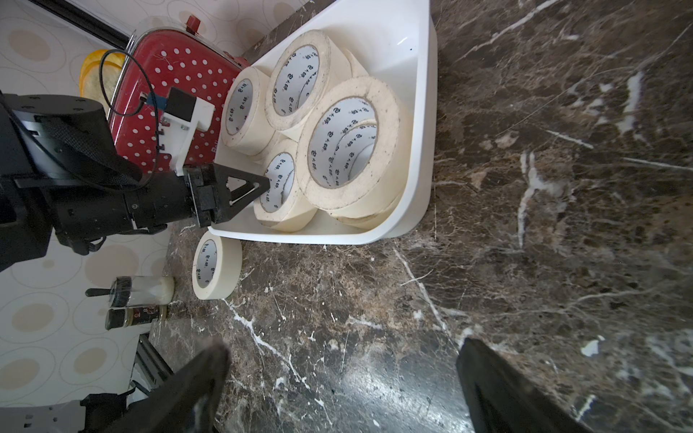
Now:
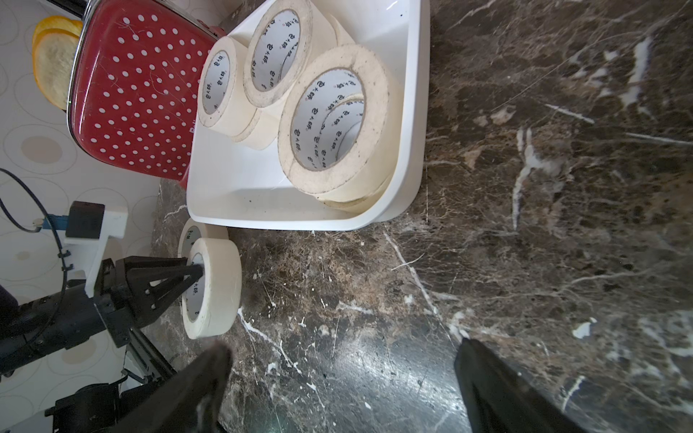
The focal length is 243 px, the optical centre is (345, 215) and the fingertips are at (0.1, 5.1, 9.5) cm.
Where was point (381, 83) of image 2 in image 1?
[393, 111]
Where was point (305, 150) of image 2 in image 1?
[320, 169]
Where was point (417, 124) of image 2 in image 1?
[425, 146]
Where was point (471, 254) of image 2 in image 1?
[479, 271]
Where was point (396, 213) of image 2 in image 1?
[406, 230]
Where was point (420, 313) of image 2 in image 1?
[429, 328]
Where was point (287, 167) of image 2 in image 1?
[303, 184]
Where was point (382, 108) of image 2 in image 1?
[394, 132]
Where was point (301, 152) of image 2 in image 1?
[317, 171]
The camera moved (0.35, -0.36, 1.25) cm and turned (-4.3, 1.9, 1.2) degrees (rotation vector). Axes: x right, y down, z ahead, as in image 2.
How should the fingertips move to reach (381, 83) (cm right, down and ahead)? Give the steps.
Same point in image 1: (393, 111)
Lens distortion: small
With the camera's turn undone = (393, 111) rotated by (4.3, -1.9, -1.2) degrees = (384, 88)
Parallax in y = 88 − 83 = 5 px, too small to triangulate
Depth ≈ 17.0 cm
Right of the camera ≈ 2.5 cm
Down from the camera ≈ -8.6 cm
From the fingertips = (right, down, depth) − fingertips = (2.5, -8.6, 17.0) − (0.1, 5.1, 9.5) = (2.4, -13.7, 7.5) cm
Between the fingers? no
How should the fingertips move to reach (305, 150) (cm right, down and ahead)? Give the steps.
Same point in image 1: (320, 169)
Lens distortion: small
With the camera's turn undone = (320, 169) rotated by (4.3, -1.9, -1.2) degrees = (310, 150)
Parallax in x = 310 − 305 = 5 px, too small to triangulate
Depth ≈ 23.3 cm
Right of the camera ≈ -3.9 cm
Down from the camera ≈ -5.8 cm
From the fingertips = (right, down, depth) − fingertips = (-3.9, -5.8, 23.3) − (0.1, 5.1, 9.5) = (-4.0, -10.9, 13.8) cm
Between the fingers? no
